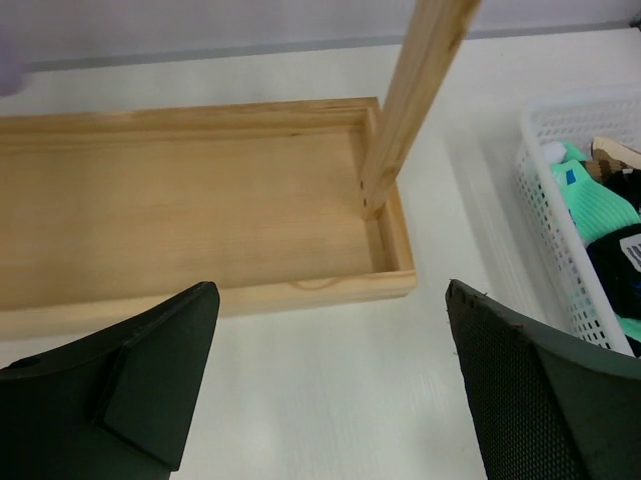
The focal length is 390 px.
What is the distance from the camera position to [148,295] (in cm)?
40.8

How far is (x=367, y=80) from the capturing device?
55.0 centimetres

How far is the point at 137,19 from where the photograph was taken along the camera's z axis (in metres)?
0.502

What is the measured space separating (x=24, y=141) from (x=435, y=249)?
0.489 metres

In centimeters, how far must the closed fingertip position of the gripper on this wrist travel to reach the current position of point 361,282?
23.6

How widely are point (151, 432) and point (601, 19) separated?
0.855 m

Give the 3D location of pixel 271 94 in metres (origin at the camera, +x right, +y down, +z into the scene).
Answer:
(-0.073, -0.198, 0.528)

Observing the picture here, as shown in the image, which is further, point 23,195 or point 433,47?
point 23,195

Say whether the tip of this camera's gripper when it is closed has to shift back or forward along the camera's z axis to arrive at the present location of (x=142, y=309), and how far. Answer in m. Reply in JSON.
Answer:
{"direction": "forward", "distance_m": 0.206}

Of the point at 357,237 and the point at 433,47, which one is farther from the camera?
the point at 357,237

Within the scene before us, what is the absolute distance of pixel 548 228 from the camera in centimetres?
41.4

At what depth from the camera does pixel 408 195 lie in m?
0.483

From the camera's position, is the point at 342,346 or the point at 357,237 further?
the point at 357,237

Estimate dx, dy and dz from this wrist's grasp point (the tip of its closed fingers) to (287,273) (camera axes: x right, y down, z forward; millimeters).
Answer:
(-42, 17, 279)

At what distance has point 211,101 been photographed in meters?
0.517

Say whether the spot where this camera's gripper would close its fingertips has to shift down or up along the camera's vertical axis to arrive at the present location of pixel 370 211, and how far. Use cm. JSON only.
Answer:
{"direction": "up", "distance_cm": 5.2}

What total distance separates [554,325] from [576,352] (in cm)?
41.0

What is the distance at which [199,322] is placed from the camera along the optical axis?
130 mm

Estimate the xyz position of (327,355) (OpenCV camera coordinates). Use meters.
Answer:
(0.001, 0.118, 0.403)

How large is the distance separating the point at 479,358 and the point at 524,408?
27 millimetres

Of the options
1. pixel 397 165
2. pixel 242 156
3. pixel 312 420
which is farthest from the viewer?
pixel 242 156

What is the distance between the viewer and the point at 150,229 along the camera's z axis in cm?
43.5

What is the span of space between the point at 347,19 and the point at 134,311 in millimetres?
484

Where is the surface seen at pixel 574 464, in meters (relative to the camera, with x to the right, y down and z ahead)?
(0.046, 0.041, 0.072)

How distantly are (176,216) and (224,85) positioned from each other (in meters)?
0.205

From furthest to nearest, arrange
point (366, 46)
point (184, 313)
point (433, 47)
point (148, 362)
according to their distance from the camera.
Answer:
point (366, 46)
point (433, 47)
point (184, 313)
point (148, 362)

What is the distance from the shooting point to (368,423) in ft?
1.249
